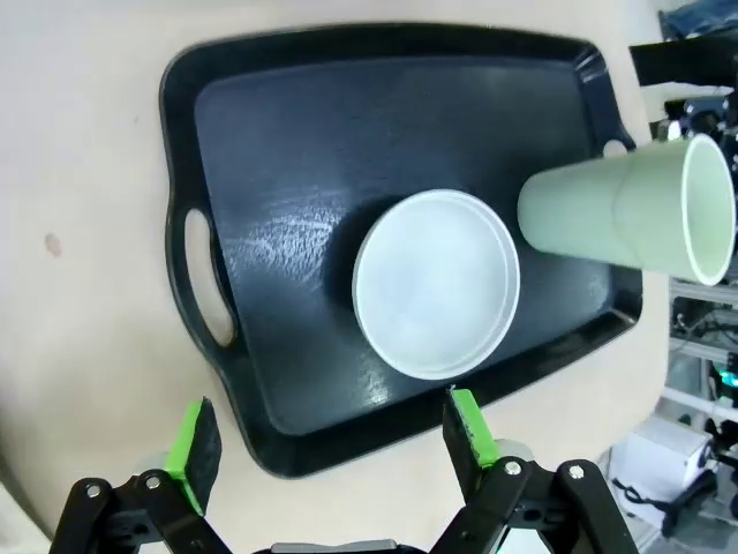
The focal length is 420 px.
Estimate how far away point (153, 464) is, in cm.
10.2
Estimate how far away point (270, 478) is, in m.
0.286
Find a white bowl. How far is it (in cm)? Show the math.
Location: (436, 299)
Edge pixels: (435, 189), (435, 380)
Apparent size = 380 − 189 = 191 px
True size ≈ 11.5 cm
Depth = focal length × true size ÷ apparent size = 420 × 11.5 ÷ 191 = 25.3 cm
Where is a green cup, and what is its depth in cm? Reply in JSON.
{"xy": [623, 212], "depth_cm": 21.6}
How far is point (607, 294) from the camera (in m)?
0.374
